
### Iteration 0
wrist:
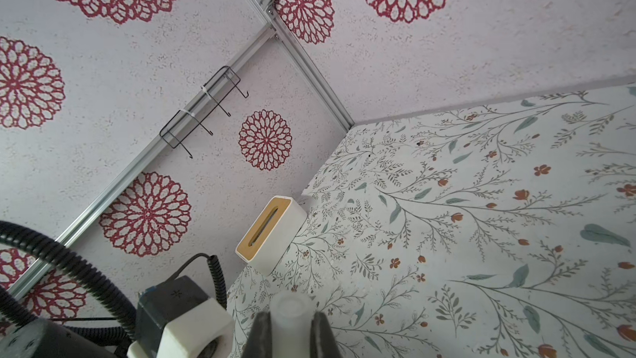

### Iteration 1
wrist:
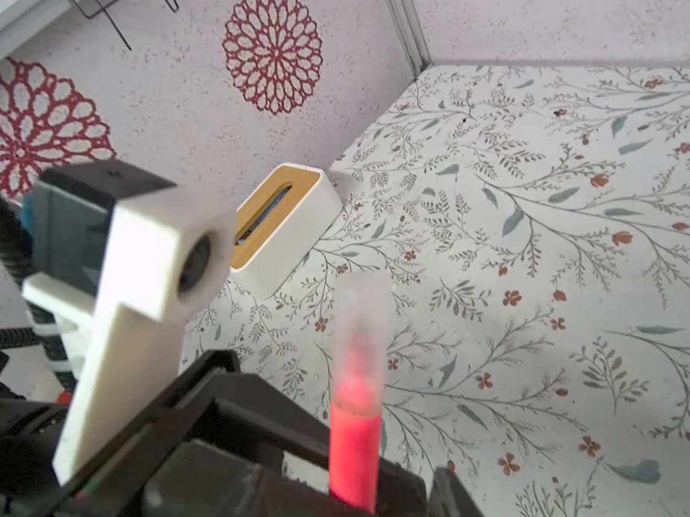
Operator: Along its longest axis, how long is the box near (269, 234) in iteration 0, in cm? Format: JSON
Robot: {"result_cm": 17.3}
